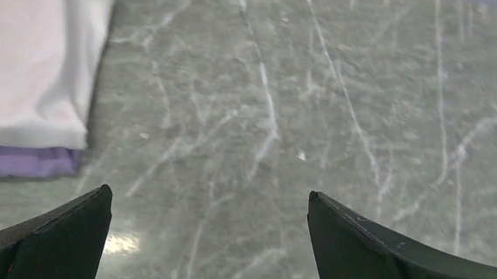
Compared with the spot now at the image centre, does the cream-white t-shirt near (6, 43) slip out of the picture later or earlier when the camera turns right?
earlier
Suppose the picture is rotated 270 degrees counterclockwise. Is the cream-white t-shirt near (6, 43) then in the bottom or top half?
top
Is a right pan the correct fix for the folded lavender t-shirt near (6, 161) being off-centre?
no
